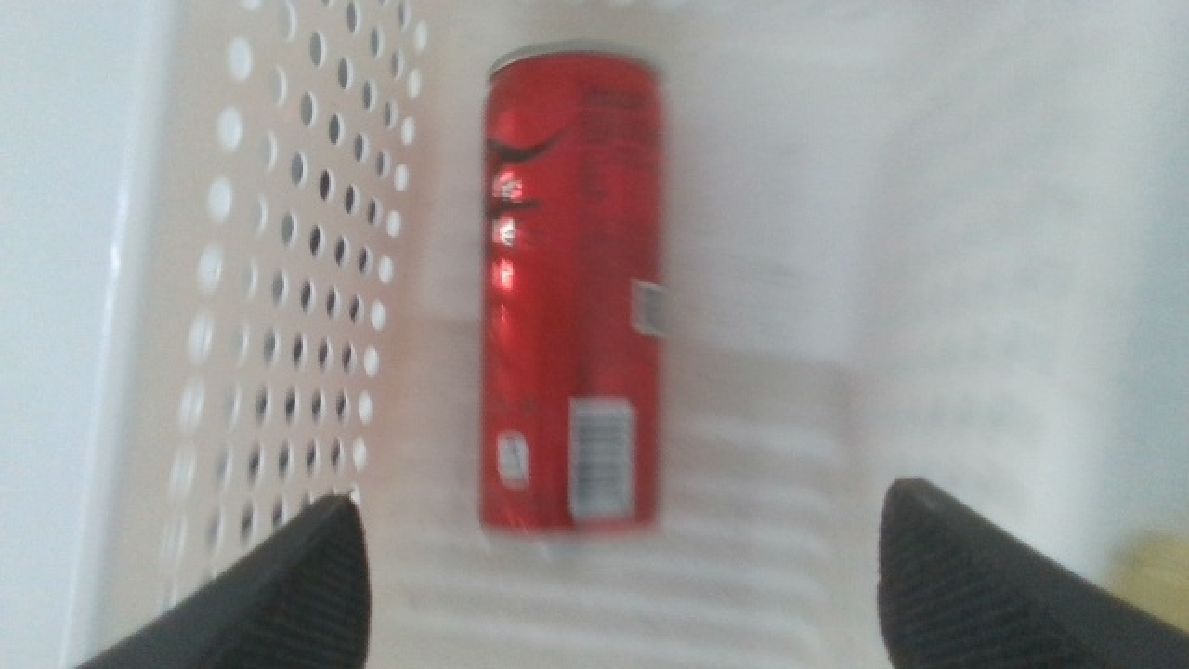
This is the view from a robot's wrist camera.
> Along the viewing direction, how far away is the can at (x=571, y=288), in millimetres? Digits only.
235
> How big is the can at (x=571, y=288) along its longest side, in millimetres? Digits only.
133
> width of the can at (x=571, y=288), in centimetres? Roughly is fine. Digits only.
5
